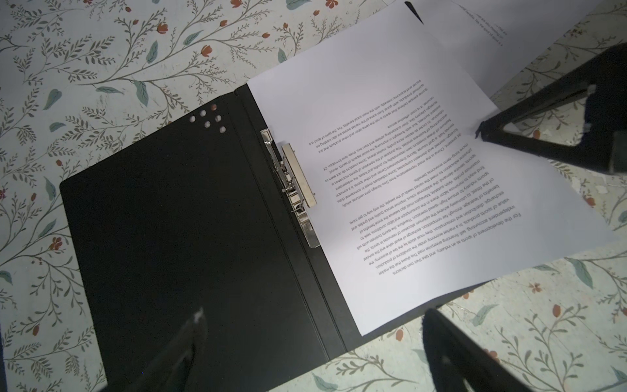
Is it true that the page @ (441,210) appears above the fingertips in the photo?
Yes
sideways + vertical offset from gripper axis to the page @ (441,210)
Right: 13.8 cm, down: 3.0 cm
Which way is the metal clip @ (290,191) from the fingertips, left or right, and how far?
Left: 2.3 cm
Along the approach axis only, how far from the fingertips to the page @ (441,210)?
14.1 cm
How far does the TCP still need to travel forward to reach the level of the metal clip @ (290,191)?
16.3 cm
